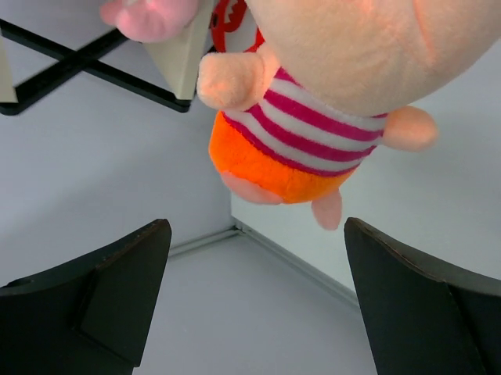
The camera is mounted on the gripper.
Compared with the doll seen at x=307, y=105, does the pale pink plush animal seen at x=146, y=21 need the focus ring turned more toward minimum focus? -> no
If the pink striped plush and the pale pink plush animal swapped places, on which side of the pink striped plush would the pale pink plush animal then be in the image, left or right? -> right
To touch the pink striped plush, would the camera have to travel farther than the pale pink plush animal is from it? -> no
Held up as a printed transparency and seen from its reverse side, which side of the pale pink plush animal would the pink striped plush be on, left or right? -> left
